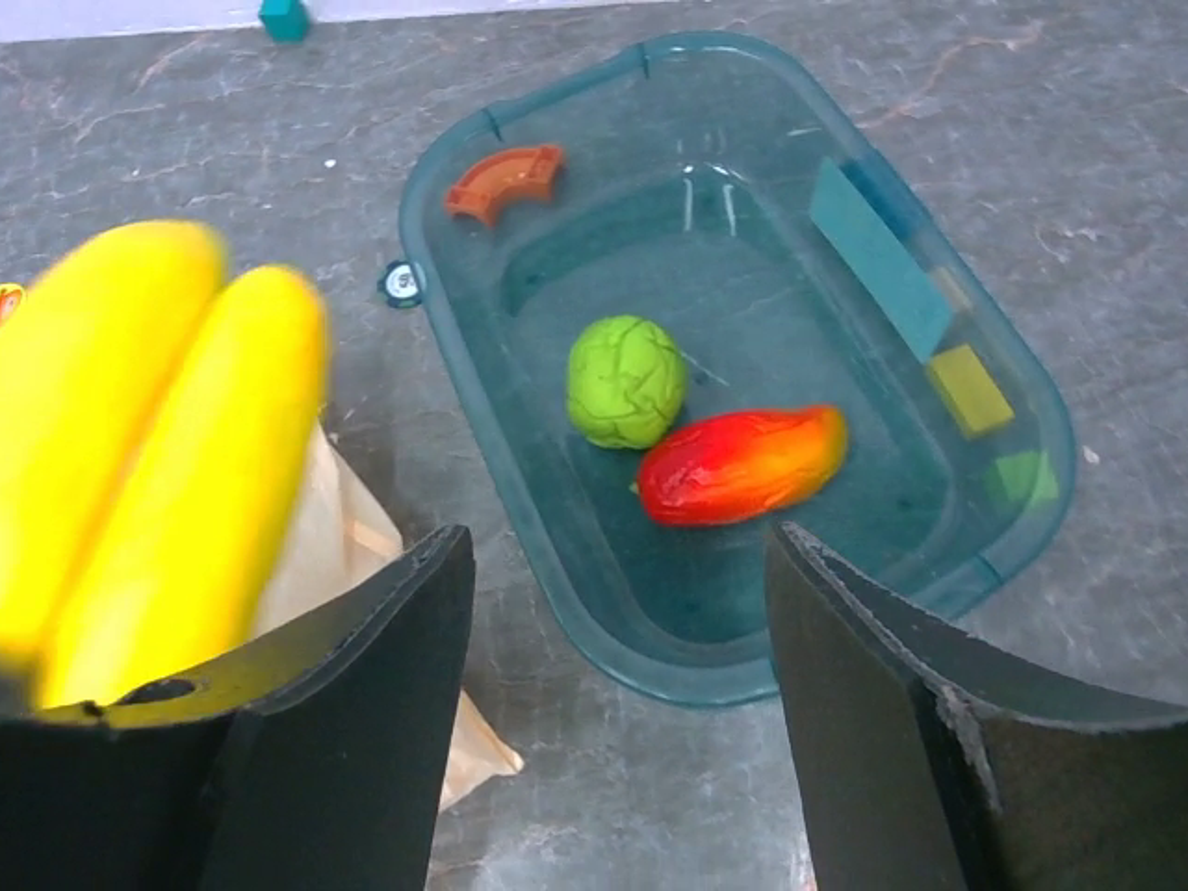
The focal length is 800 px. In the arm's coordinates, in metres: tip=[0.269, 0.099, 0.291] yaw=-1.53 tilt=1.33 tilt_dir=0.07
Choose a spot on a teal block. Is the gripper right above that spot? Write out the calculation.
Teal block: at (851, 223)
Spot straight below the gripper: (685, 695)
Error right in the image ≈ 0.099 m
Error up in the image ≈ 0.257 m
Image right, in the arm's axes = (cos(yaw), sin(yaw)) = (cos(-1.53), sin(-1.53)) = (0.041, -0.999)
Image up, in the arm's axes = (-sin(yaw), cos(yaw)) = (0.999, 0.041)
Move = error right · image right + error up · image up = 0.099 · (0.041, -0.999) + 0.257 · (0.999, 0.041) = (0.261, -0.088) m
Goal = tip + move = (0.269, 0.099) + (0.261, -0.088) = (0.530, 0.011) m
Length of the move = √(0.261² + (-0.088)²) = 0.275 m
Lined up (within 0.02 m)? 0.275 ≥ 0.02, so no
